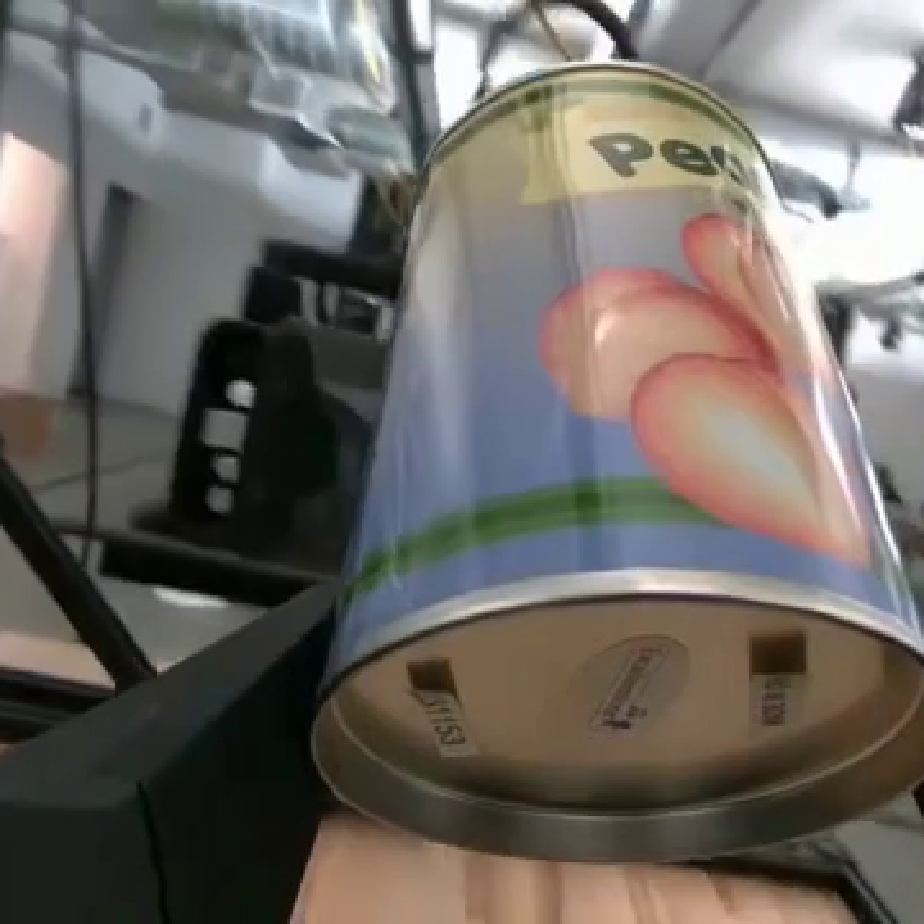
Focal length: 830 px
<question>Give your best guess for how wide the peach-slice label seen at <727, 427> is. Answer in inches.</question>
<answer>Around 0.9 inches.</answer>
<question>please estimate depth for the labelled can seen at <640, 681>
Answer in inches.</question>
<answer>Around 3.4 inches.</answer>
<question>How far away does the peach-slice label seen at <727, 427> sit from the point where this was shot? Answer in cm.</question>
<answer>Around 8.3 centimetres.</answer>
